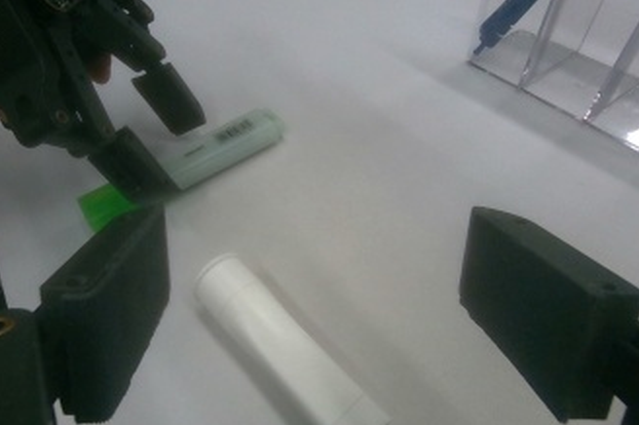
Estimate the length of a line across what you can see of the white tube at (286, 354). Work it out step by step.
Actual size: about 1.9 cm
Endpoints: (267, 373), (307, 336)
Apparent size = sqrt((307 - 267)^2 + (373 - 336)^2) = 54 px
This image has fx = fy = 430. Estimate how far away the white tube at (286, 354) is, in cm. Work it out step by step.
Depth = focal length * actual size / apparent size = 430 * 1.9 / 54 = 15.1 cm
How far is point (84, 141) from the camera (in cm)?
17.4
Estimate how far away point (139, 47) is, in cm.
21.9
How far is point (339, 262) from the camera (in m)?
0.198
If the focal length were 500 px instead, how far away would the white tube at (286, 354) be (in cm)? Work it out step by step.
Depth = focal length * actual size / apparent size = 500 * 1.9 / 54 = 17.6 cm
